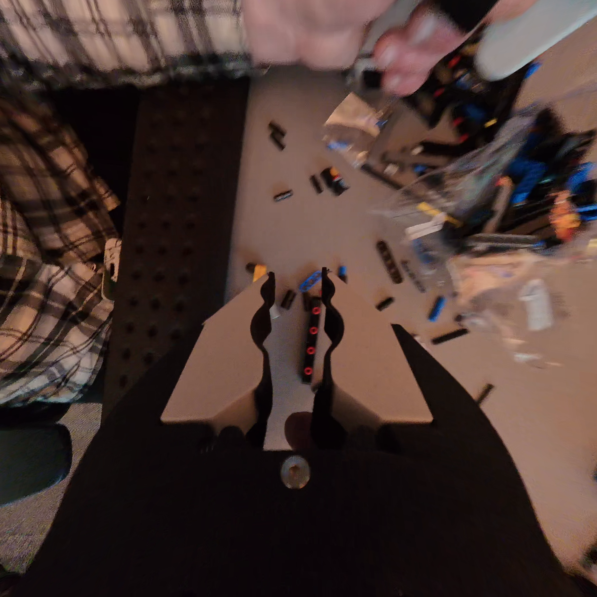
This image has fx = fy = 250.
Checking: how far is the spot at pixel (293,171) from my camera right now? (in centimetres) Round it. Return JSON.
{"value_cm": 22}
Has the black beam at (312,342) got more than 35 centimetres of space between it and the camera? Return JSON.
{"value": false}
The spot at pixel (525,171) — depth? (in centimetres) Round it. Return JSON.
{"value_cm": 16}
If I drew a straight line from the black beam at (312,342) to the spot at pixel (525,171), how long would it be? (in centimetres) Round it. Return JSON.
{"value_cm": 18}
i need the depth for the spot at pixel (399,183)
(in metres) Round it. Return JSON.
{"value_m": 0.22}
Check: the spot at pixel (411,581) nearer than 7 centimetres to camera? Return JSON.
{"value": true}
